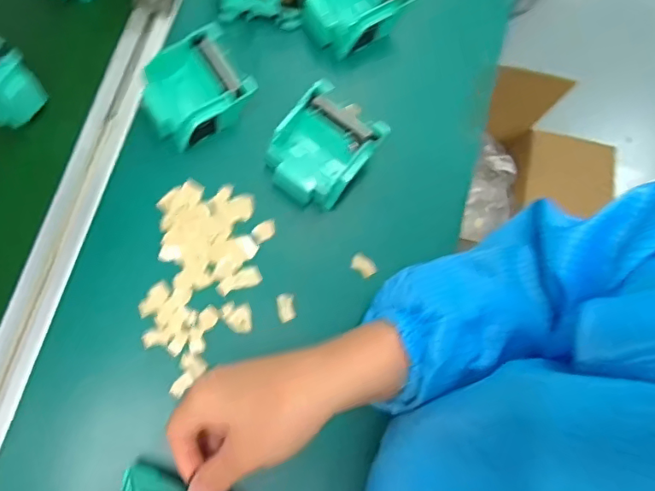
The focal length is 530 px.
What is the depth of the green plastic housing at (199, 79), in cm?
44.5
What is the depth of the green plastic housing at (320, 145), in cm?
43.4
